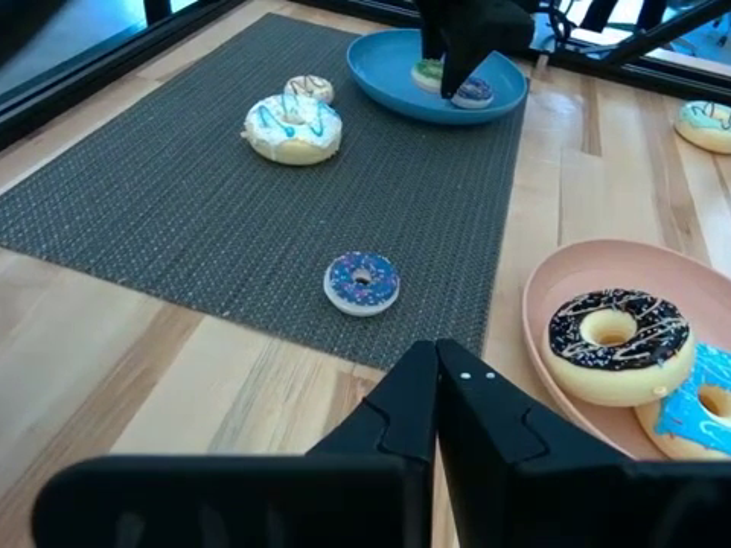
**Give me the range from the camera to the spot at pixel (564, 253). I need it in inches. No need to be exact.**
14in

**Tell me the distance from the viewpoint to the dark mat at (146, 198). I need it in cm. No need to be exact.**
38cm

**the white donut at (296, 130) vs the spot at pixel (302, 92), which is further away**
the spot at pixel (302, 92)

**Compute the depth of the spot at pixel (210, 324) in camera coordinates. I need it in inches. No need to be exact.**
12in

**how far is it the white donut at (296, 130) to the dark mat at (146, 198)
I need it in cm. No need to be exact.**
13cm

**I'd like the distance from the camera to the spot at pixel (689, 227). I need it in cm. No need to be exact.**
44cm

